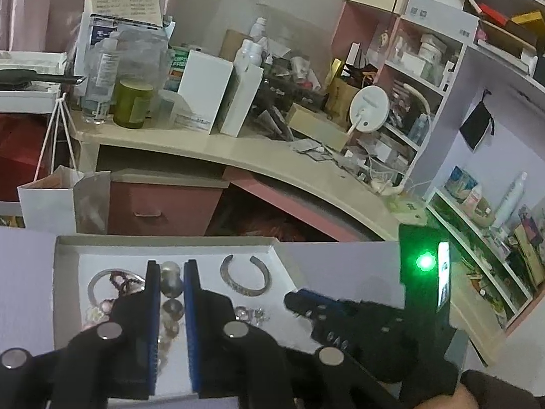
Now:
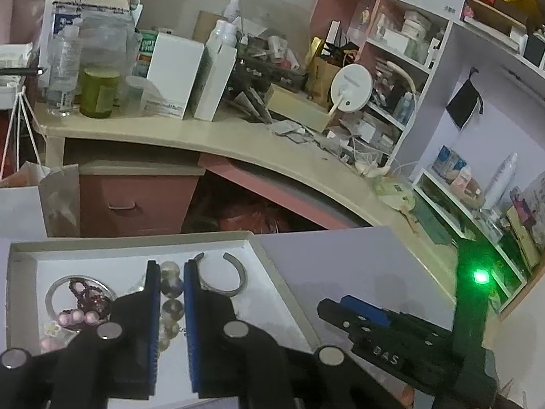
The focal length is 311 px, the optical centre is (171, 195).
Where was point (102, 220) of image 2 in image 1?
[128, 227]
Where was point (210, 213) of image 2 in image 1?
[230, 226]
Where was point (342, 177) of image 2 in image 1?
[358, 194]
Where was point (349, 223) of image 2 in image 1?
[362, 237]
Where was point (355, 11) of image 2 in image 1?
[374, 33]
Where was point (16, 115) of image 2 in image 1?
[55, 119]
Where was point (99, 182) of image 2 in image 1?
[128, 189]
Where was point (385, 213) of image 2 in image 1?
[398, 229]
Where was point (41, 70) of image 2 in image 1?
[80, 78]
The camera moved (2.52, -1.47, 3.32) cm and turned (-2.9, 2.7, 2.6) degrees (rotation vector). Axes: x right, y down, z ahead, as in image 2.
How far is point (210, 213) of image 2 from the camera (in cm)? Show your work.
In image 1: (230, 226)
Lens distortion: small
Without the rotation = (230, 226) rotated by (2.9, -2.7, -2.6) degrees = (216, 208)
Shift in x = 216 - 210 = 6 px, too small to triangulate
Estimated depth ~ 109.4 cm
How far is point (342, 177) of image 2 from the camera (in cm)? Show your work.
In image 1: (358, 194)
Lens distortion: too large to triangulate
Estimated depth ~ 73.6 cm
